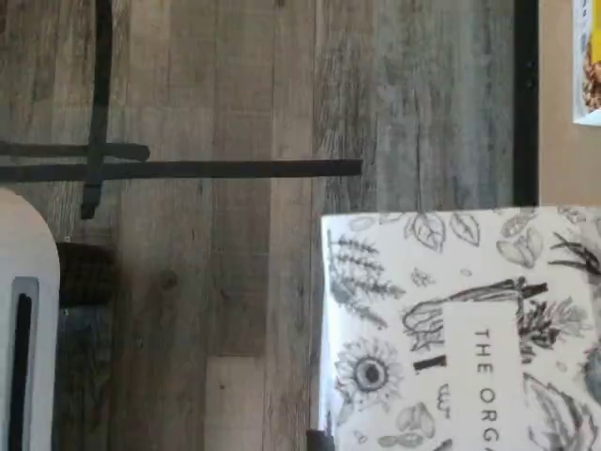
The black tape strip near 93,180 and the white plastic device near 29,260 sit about 12.0 inches from each other.
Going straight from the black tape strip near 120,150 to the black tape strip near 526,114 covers 17.5 inches.
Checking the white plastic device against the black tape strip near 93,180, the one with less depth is the white plastic device.
